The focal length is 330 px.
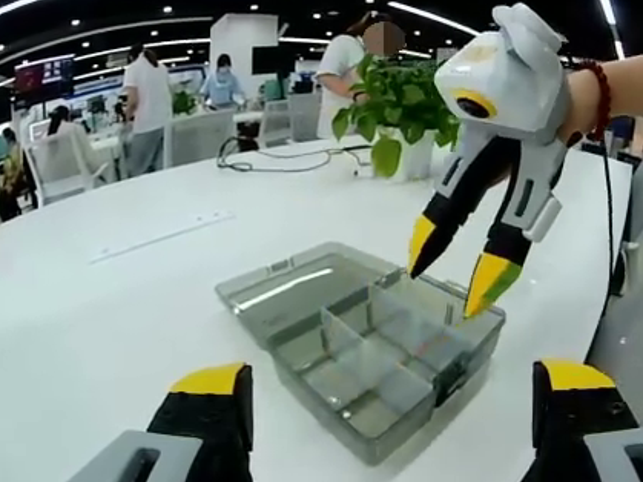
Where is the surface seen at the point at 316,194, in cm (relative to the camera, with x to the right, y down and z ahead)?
(-1.1, -10.0, 68.9)

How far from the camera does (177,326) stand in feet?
1.05

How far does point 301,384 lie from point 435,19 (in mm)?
6193

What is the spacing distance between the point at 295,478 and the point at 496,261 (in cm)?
19.6

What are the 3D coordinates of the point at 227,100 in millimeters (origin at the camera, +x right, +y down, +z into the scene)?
(-1210, -1664, 3588)

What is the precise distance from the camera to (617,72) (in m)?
0.14

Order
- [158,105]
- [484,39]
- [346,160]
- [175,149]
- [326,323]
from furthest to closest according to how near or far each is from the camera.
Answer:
1. [158,105]
2. [175,149]
3. [346,160]
4. [326,323]
5. [484,39]

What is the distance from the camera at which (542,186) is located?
6.46 inches

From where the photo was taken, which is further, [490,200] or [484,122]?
[490,200]

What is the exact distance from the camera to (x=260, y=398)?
9.34 inches

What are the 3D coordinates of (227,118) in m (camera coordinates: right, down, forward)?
(-0.619, -0.748, 1.891)

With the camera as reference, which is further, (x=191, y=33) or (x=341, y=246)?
(x=191, y=33)

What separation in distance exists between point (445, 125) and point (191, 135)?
150.3 centimetres

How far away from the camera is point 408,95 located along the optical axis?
0.63 metres

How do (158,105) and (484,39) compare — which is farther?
(158,105)

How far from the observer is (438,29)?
4715 millimetres

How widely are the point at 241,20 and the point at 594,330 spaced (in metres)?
6.15

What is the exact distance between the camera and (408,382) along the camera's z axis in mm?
192

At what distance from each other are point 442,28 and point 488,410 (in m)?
6.31

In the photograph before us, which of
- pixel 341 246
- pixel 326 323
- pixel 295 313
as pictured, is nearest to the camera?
pixel 326 323

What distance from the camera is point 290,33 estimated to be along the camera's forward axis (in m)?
5.17

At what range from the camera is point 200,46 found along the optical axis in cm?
529.6

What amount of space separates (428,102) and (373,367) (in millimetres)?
598
